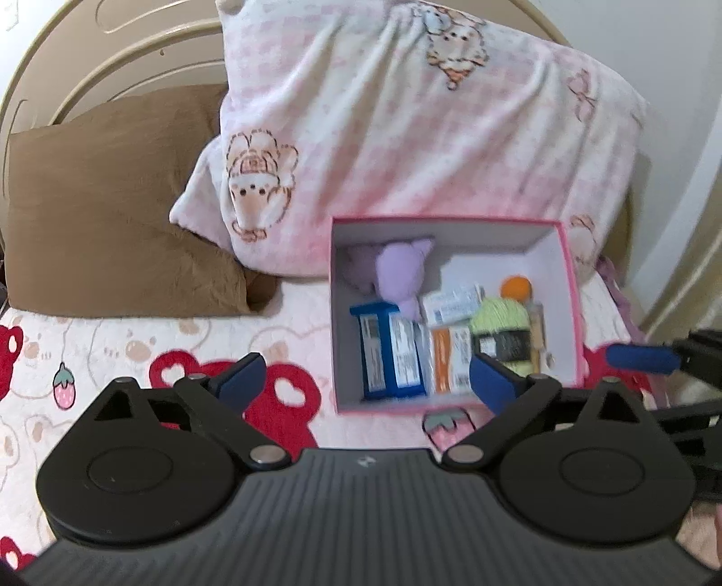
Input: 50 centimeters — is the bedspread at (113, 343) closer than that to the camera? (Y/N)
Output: Y.
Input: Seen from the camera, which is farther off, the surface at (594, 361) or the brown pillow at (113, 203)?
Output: surface at (594, 361)
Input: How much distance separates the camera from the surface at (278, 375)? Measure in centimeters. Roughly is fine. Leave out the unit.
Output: 40
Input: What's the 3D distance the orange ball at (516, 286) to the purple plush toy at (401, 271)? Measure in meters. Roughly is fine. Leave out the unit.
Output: 0.15
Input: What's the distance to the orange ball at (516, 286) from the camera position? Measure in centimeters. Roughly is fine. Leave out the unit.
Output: 42
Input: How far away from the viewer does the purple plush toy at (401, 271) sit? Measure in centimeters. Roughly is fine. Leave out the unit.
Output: 43
